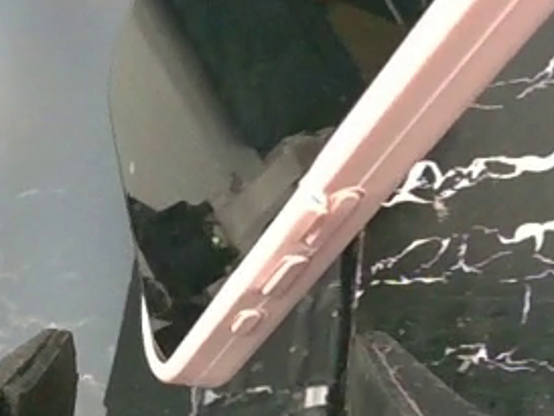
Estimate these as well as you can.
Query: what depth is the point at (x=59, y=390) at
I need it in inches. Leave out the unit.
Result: 5.0
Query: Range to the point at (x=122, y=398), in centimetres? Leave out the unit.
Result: 41.2
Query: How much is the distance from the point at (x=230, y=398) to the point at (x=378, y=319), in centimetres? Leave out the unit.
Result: 7.5
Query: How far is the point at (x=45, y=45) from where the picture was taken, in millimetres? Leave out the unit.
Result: 628
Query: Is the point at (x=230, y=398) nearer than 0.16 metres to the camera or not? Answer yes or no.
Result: No.
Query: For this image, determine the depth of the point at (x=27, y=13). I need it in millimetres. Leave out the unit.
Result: 666
